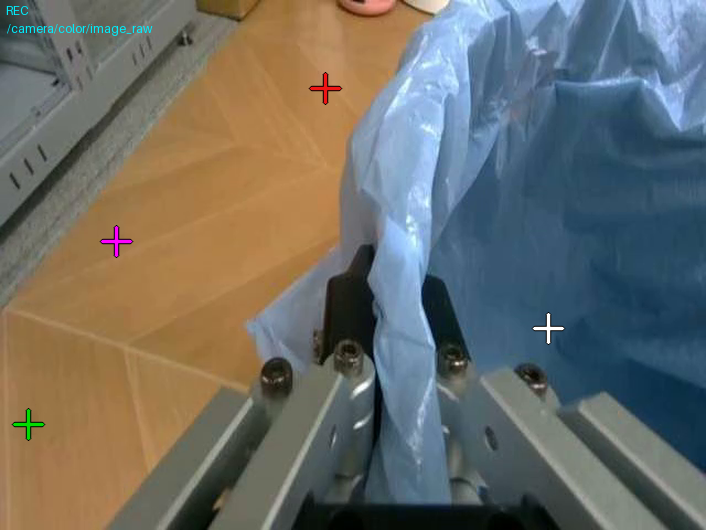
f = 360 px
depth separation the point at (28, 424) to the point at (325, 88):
462 mm
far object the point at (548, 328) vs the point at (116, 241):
the point at (116, 241)
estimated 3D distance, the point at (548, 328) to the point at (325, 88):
808 mm
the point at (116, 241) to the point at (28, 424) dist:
241 mm
